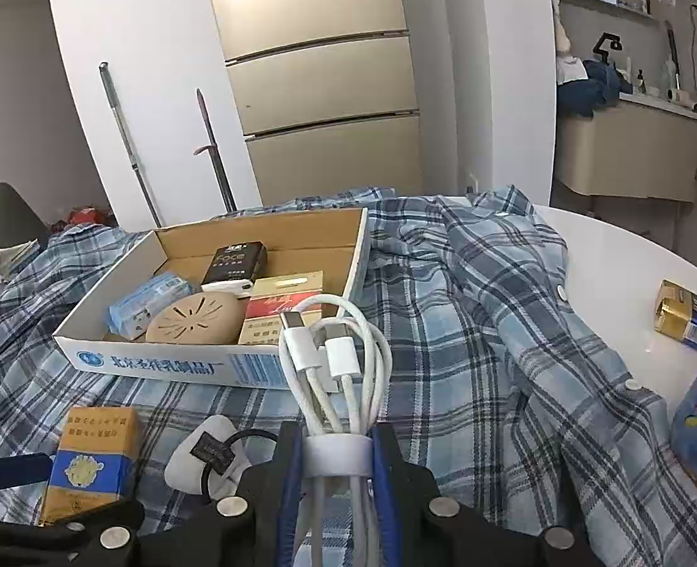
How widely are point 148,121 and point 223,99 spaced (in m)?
0.374

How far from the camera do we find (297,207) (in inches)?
18.13

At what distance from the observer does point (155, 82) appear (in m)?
1.389

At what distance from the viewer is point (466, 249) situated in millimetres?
281

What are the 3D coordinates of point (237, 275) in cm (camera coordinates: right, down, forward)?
(-9.4, -0.8, 31.9)

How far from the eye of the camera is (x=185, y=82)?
1.405 meters

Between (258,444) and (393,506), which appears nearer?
(393,506)

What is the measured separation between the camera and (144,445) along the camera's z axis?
206 mm

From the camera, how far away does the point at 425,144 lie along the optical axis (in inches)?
63.43

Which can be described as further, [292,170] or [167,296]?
[292,170]

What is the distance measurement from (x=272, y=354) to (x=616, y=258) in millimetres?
338

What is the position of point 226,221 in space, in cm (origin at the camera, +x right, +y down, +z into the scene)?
(-12.3, -6.5, 37.9)

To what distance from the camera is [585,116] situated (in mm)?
1065

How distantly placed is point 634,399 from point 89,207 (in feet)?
11.971

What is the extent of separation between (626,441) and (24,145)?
3554mm

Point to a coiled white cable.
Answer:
(332, 367)

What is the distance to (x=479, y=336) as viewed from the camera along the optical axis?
0.811ft

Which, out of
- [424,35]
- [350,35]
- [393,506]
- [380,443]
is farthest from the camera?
[424,35]
